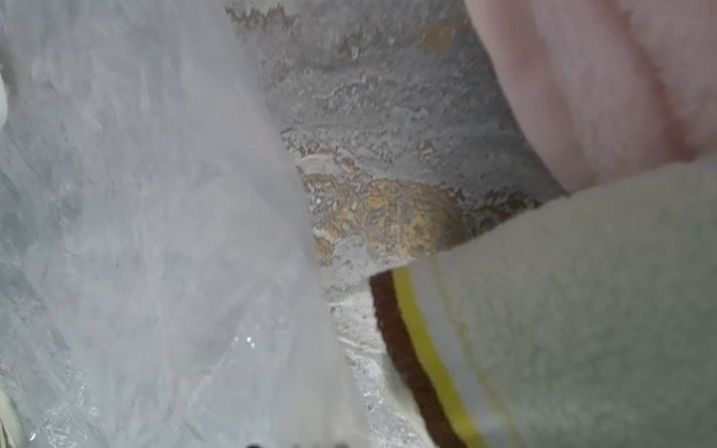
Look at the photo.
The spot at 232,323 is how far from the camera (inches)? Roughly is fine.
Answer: 8 in.
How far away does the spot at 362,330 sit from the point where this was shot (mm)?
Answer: 167 mm.
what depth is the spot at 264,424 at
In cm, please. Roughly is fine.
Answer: 21 cm.
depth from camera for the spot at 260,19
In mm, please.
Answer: 138 mm.
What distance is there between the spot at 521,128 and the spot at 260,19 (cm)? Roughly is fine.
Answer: 9 cm.
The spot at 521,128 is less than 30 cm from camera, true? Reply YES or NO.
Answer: YES.
